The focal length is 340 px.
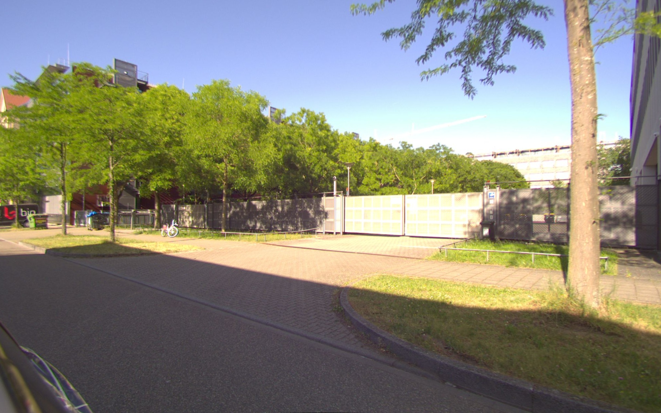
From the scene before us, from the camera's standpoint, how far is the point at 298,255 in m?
11.1

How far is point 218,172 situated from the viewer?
20154 mm

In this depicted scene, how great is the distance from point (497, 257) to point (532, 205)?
5941 mm

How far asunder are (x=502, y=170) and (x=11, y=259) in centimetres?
6086

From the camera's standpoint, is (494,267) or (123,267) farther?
(123,267)

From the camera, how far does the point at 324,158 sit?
2124 centimetres

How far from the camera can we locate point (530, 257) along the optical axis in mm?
8789

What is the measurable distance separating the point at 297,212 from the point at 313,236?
461cm

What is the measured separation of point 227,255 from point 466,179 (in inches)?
1558

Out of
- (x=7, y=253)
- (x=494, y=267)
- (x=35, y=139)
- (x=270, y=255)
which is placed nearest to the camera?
(x=494, y=267)

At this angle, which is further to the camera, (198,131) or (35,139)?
(35,139)

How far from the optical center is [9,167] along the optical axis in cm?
3086

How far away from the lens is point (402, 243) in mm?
14080

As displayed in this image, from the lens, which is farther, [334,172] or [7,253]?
[334,172]

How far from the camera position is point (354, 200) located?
1965 centimetres

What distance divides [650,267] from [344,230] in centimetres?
1360

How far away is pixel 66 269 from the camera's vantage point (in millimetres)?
9155

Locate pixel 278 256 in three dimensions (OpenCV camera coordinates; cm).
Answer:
(-149, 157, 1083)

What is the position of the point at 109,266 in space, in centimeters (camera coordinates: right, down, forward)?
(-605, 168, 965)

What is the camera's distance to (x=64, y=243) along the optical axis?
15147mm

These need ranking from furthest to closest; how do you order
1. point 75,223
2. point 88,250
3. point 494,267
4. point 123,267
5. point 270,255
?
1. point 75,223
2. point 88,250
3. point 270,255
4. point 123,267
5. point 494,267

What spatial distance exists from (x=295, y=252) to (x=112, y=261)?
5.70 m

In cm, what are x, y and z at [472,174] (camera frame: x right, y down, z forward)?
(1669, -344, 3902)
